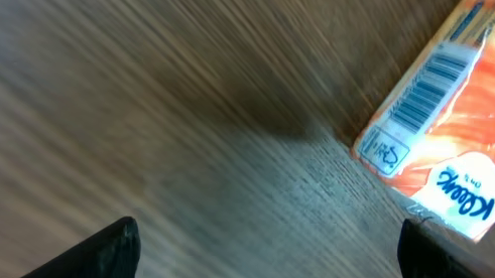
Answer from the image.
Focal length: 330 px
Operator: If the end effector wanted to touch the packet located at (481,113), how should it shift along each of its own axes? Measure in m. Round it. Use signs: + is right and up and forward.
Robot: (+0.06, +0.03, +0.01)
